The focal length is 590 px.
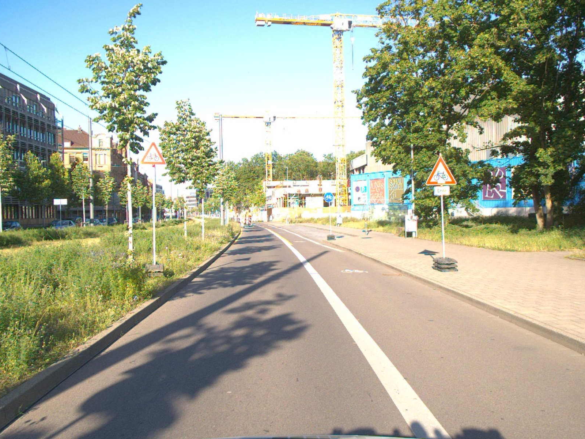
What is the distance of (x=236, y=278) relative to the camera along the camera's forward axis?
14.3 metres

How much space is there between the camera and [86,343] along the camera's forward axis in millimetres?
6510

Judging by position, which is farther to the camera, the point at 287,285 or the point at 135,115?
the point at 135,115

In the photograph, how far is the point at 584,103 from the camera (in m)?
28.4

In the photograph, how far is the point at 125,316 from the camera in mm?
8256

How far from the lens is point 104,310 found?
8.42 m

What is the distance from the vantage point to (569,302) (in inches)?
380

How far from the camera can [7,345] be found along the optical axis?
217 inches

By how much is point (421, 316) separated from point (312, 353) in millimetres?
3211

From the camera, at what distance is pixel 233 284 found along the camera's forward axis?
13102 millimetres

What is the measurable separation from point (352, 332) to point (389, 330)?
60 cm

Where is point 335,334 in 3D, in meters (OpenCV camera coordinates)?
(0.56, 1.43, 7.74)

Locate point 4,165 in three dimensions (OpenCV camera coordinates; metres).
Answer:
(-15.53, -2.75, 31.75)

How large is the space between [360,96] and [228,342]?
33.5 m

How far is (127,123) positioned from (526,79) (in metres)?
21.0

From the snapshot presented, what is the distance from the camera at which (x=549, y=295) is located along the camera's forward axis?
10.5 metres

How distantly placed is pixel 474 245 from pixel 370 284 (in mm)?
13028

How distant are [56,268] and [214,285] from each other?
328 cm

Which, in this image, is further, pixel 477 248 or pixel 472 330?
pixel 477 248

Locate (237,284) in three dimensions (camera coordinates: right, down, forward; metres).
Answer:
(-1.21, 1.37, 13.08)

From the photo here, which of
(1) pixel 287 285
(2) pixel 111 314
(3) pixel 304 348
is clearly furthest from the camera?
(1) pixel 287 285

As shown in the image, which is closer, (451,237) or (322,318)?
(322,318)

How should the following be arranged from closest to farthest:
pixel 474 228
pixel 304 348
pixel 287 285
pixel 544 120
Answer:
pixel 304 348 < pixel 287 285 < pixel 544 120 < pixel 474 228
